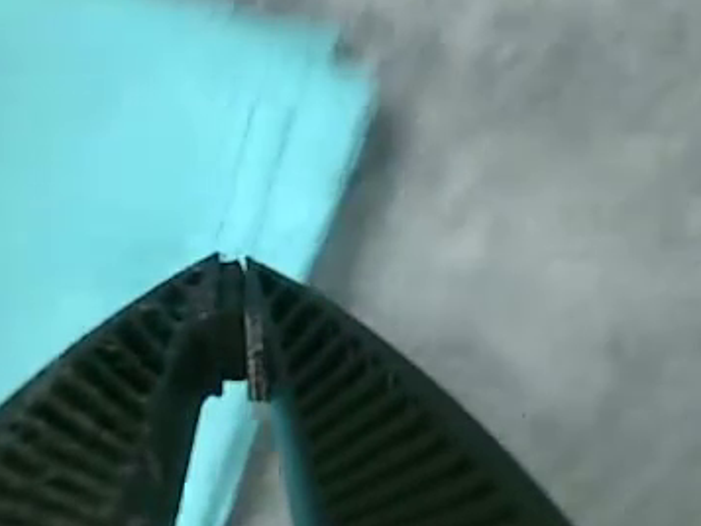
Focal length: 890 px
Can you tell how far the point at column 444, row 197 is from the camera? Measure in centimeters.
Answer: 18 centimeters.
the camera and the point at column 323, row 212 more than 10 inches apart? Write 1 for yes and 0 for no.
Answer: 0
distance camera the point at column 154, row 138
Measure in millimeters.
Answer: 171 millimeters, roughly.
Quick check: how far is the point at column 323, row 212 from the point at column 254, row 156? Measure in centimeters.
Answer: Straight line: 2 centimeters.
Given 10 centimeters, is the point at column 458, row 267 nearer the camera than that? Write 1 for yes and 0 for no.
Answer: 0
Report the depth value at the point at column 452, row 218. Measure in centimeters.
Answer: About 18 centimeters from the camera.
